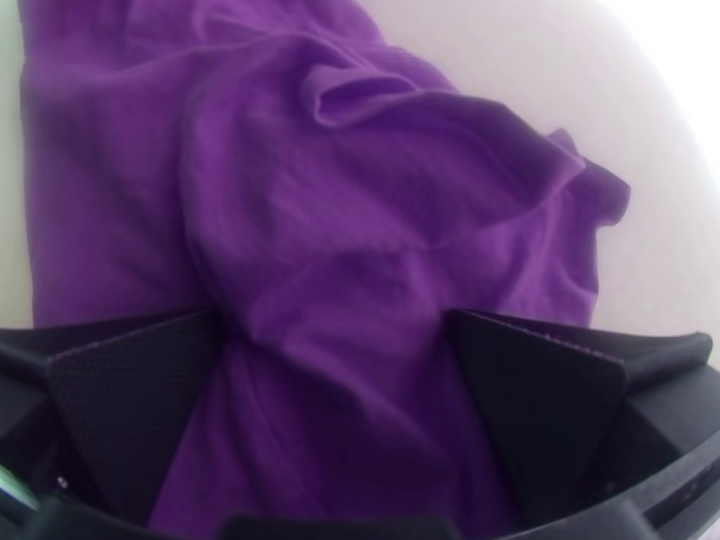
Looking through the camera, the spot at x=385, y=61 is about 104mm away.
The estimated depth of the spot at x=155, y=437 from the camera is 64mm.
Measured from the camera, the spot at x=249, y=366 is 91mm away.
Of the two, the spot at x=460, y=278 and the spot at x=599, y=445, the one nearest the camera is the spot at x=599, y=445.
